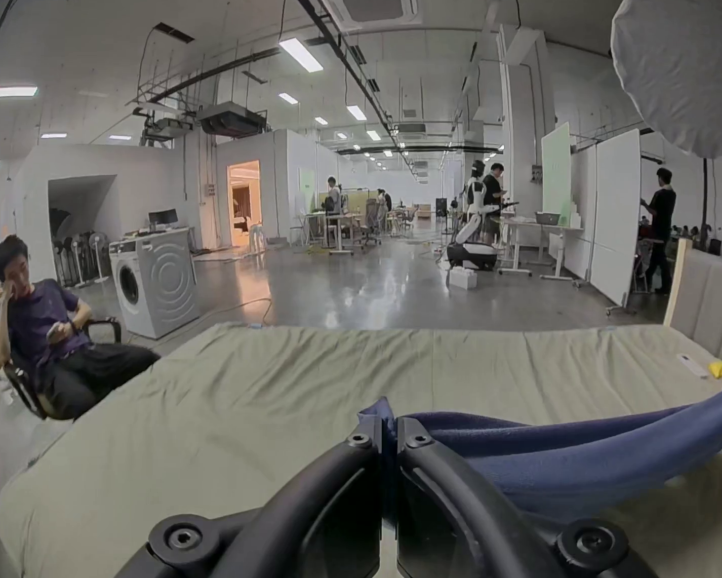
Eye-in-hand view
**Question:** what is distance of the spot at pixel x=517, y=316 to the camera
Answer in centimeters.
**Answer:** 222.2 centimeters

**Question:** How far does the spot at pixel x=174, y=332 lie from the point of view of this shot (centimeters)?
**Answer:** 214.3 centimeters

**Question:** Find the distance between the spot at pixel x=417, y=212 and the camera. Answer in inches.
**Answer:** 271.8 inches

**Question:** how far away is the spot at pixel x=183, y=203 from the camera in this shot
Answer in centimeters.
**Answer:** 640.1 centimeters

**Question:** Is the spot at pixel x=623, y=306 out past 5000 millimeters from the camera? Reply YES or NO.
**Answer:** NO

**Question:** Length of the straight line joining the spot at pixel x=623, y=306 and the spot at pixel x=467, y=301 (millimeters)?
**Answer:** 1612 millimeters

